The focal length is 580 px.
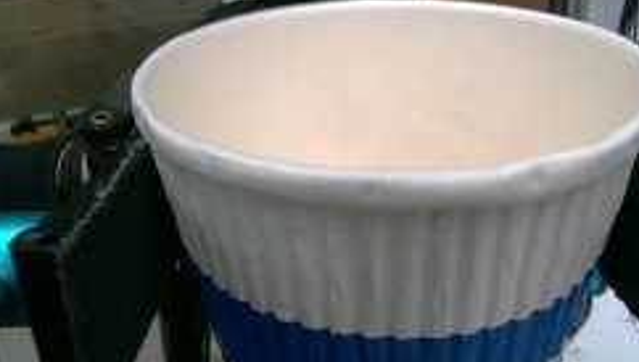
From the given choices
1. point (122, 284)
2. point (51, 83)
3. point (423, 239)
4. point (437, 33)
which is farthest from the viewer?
point (51, 83)

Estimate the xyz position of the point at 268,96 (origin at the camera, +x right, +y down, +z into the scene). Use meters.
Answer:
(-0.009, -0.015, 0.105)

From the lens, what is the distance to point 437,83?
0.11 m

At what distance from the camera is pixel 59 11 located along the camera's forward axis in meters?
2.24

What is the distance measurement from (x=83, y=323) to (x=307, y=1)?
0.11 meters

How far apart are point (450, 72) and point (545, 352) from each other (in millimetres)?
53

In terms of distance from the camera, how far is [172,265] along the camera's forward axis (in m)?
0.10

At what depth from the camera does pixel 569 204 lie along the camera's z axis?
6.4 cm

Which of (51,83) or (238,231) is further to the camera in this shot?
(51,83)

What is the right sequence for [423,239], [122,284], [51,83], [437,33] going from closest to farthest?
[423,239]
[122,284]
[437,33]
[51,83]

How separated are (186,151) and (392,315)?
31mm

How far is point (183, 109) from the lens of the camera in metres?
0.09

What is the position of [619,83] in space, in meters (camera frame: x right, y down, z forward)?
(0.044, -0.014, 0.083)

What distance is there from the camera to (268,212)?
63mm

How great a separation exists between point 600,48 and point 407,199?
50 mm

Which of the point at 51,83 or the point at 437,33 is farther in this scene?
the point at 51,83

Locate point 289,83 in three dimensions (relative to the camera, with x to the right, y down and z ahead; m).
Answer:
(-0.006, -0.018, 0.107)

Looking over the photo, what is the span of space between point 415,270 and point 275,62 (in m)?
0.06

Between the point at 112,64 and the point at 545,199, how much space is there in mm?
2538

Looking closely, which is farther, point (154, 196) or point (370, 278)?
point (154, 196)

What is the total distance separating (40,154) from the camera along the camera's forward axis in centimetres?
28.2

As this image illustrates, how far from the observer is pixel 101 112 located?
0.450 feet

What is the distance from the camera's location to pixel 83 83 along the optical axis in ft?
7.85
